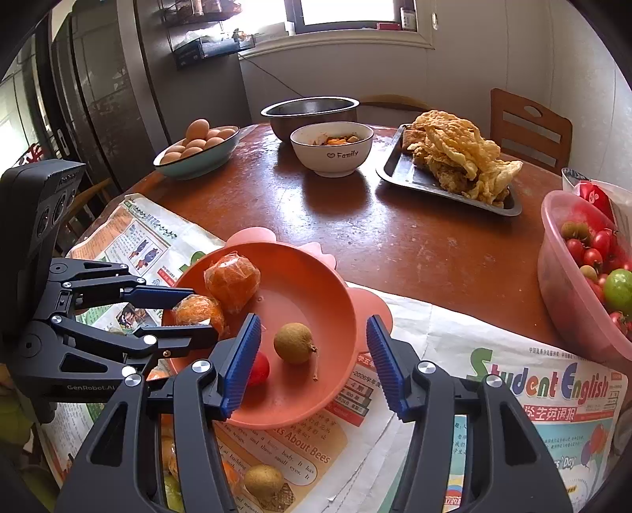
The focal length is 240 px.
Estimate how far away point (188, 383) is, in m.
0.065
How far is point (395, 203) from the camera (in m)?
0.269
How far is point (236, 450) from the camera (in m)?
0.115
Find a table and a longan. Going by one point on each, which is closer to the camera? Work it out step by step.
Table: at (395, 237), depth: about 23.1 cm
Longan: at (294, 342), depth: about 14.2 cm
Compare the depths: 14.2 < 23.1
Closer to the camera: longan
